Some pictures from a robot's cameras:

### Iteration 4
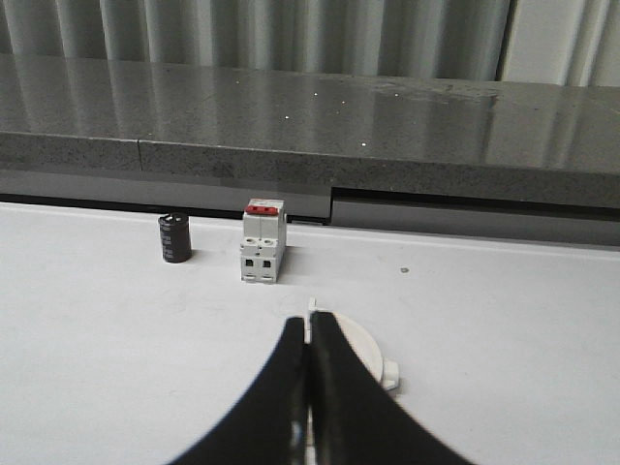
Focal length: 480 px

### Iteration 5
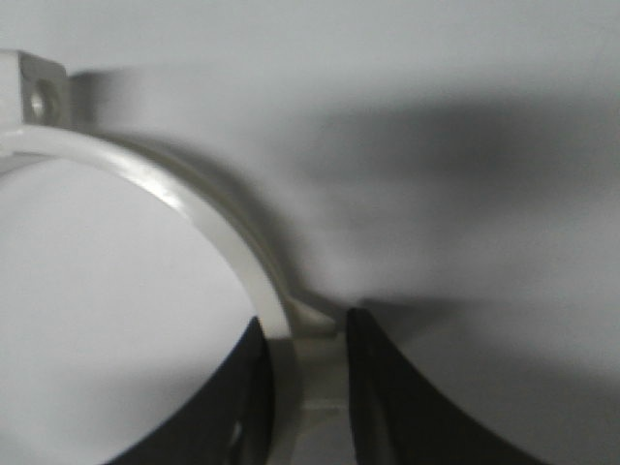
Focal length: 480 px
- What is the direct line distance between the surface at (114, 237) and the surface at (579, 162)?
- 12.0 cm.
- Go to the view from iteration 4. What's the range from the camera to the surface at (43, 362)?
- 37.3 cm.
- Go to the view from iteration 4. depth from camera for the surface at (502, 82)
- 108.2 cm.
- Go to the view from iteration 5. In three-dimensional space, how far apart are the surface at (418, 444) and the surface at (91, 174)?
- 9.8 cm.
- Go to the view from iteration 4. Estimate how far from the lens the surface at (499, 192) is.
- 55.0 cm.
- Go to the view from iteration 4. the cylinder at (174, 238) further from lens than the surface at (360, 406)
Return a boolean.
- True
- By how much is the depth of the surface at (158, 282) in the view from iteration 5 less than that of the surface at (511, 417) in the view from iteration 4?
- 21.7 cm.
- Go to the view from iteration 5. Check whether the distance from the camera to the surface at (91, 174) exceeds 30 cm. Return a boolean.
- False
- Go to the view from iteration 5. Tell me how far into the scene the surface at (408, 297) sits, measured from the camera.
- 13.0 cm.
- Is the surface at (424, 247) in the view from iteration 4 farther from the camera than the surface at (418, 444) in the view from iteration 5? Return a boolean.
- True
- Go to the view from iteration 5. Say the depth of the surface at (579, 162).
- 12.3 cm.
